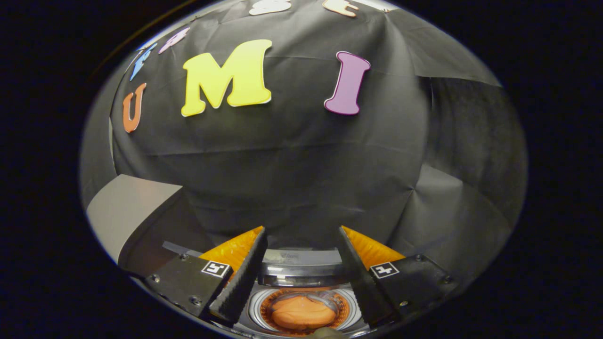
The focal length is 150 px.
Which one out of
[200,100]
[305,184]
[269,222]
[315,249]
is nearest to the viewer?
[200,100]

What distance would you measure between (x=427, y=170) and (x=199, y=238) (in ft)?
2.552

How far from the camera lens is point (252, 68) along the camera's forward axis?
35.6 centimetres

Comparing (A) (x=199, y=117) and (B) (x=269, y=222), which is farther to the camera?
(B) (x=269, y=222)

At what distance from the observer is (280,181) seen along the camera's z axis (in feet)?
2.093

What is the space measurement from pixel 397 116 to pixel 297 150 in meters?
0.433

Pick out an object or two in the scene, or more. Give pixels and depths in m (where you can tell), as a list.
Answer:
- grey panel [130, 212]
- black cloth wall [301, 179]: 0.647 m

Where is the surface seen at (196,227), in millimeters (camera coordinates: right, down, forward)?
(-228, 134, 234)

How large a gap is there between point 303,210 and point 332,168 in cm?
29.4

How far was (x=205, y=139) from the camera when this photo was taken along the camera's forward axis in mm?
475

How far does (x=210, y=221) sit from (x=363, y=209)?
867 mm

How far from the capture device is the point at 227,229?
780 millimetres

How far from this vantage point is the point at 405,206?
1.814ft

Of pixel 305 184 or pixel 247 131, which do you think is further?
pixel 305 184

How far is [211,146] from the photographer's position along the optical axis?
49.5 cm

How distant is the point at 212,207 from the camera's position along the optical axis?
26.40 inches

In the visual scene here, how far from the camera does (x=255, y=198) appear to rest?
2.201 feet

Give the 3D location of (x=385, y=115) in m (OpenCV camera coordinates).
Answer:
(0.315, -0.255, 0.503)
